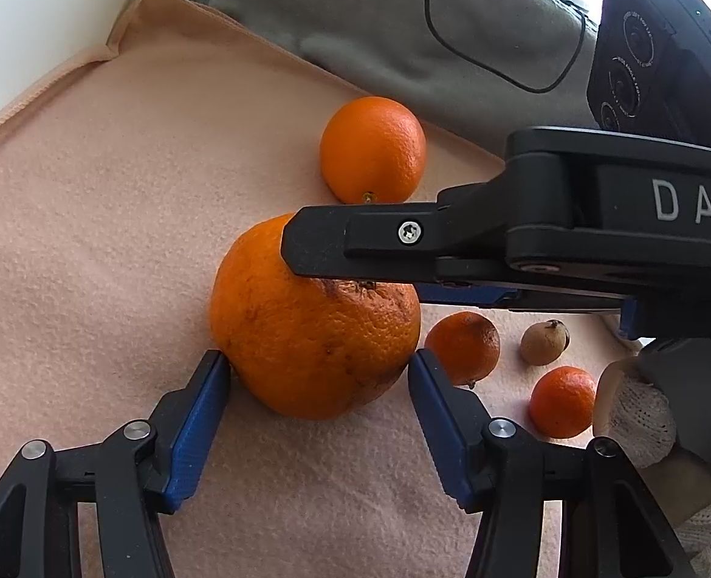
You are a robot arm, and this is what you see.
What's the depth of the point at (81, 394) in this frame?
The point at (81, 394) sits about 3.7in away.
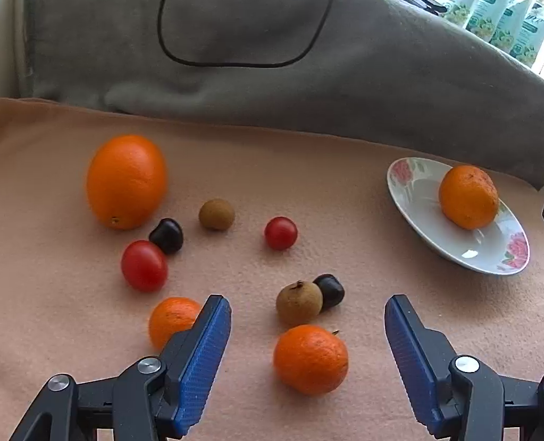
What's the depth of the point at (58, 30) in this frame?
The point at (58, 30) sits about 10.1in away.
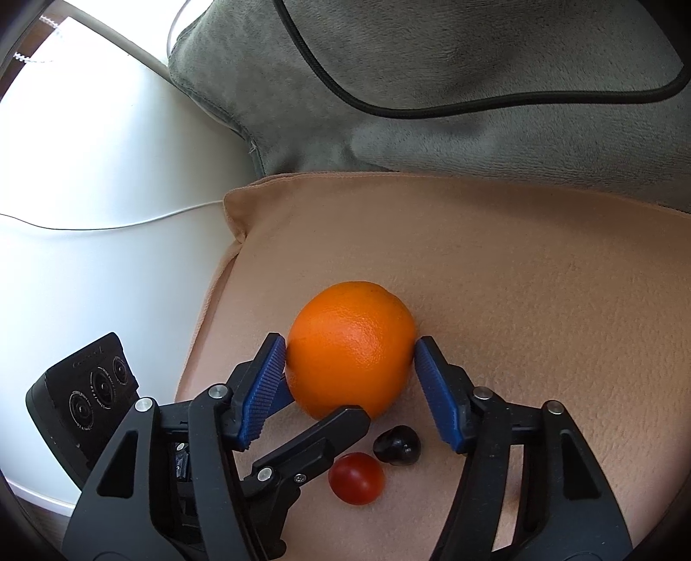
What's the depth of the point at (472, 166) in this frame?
The point at (472, 166) sits about 5.0in away.
